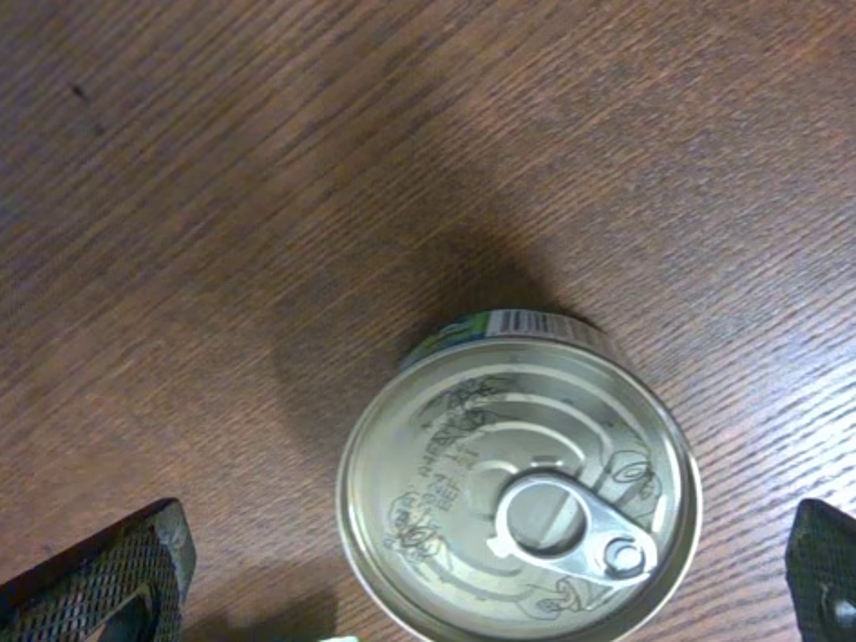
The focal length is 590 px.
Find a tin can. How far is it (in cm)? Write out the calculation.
Position in the image: (520, 489)
Endpoints: (339, 474), (697, 474)
Span in the image = 697 - 339 = 358 px
Physical span ≈ 7.5 cm
Depth = focal length · physical span / span in the image = 590 · 7.5 / 358 = 12.4 cm
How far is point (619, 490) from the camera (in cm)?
12.1
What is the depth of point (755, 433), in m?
0.149
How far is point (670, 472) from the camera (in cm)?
12.0
